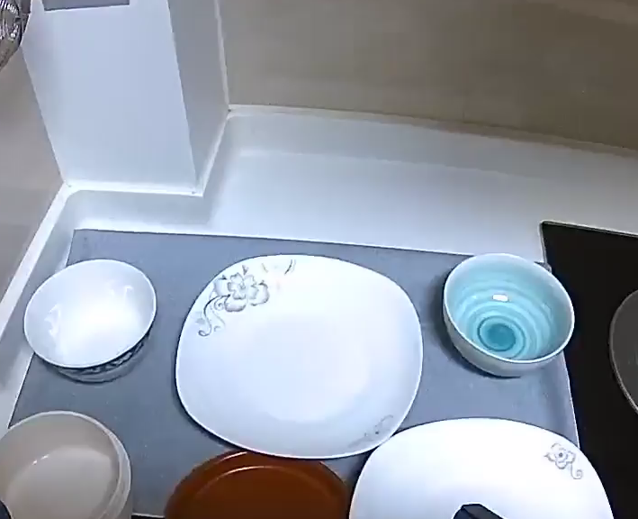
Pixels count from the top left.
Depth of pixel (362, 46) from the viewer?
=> 70.0cm
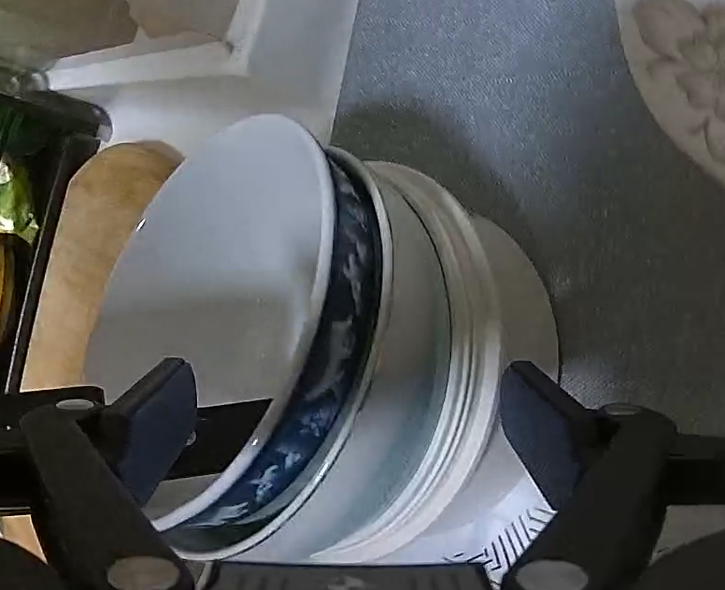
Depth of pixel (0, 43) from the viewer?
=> 43.3cm
